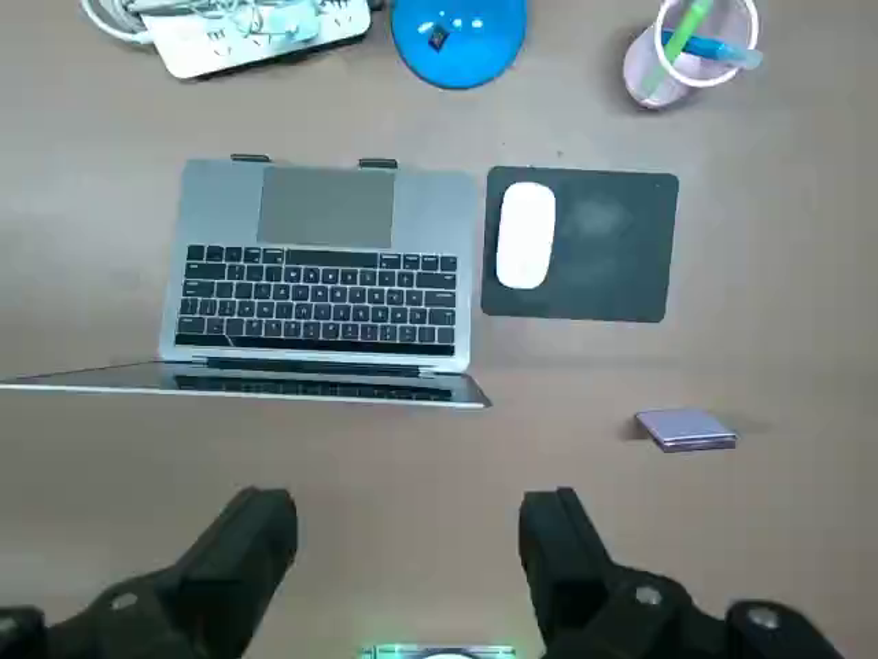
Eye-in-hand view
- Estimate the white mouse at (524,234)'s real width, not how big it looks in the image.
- 60 millimetres
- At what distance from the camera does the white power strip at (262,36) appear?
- 517 millimetres
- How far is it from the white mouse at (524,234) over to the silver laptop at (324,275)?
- 213 millimetres
